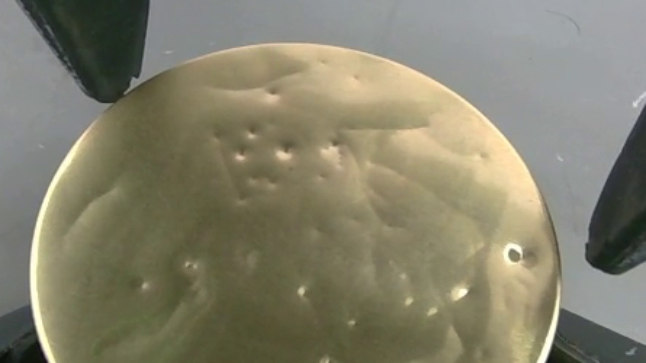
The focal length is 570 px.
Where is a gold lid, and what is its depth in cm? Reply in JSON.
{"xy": [298, 269], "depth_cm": 8.3}
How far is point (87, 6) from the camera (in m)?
0.10
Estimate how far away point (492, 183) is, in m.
0.09
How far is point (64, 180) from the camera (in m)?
0.09
